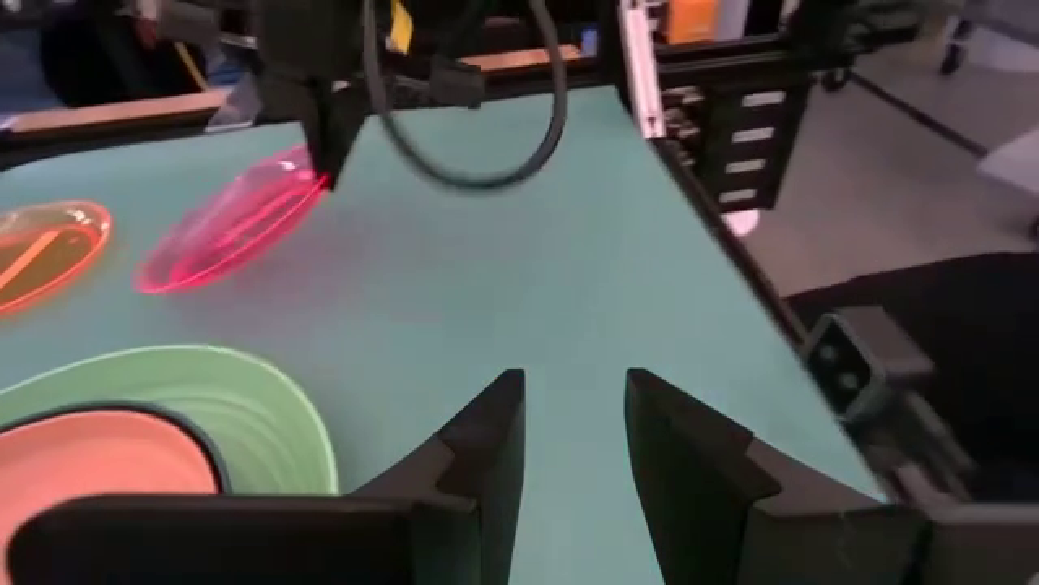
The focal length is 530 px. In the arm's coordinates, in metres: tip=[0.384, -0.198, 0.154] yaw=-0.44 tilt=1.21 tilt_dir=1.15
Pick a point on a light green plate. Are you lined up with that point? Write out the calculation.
Light green plate: pixel (215, 384)
Going straight down, the gripper lands: below the picture
Offset right in the picture ≈ -0.188 m
Offset up in the picture ≈ 0.115 m
Picture right, in the arm's axes = (cos(yaw), sin(yaw)) = (cos(-0.44), sin(-0.44)) = (0.905, -0.426)
Picture up, in the arm's axes = (-sin(yaw), cos(yaw)) = (0.426, 0.905)
Move = offset right * picture right + offset up * picture up = -0.188 * (0.905, -0.426) + 0.115 * (0.426, 0.905) = (-0.121, 0.184) m
Target = tip + move = (0.384, -0.198) + (-0.121, 0.184) = (0.263, -0.014) m
Distance to move = sqrt((-0.121)^2 + 0.184^2) = 0.220 m
Lined up (within 0.02 m)? 0.220 >= 0.02, so no
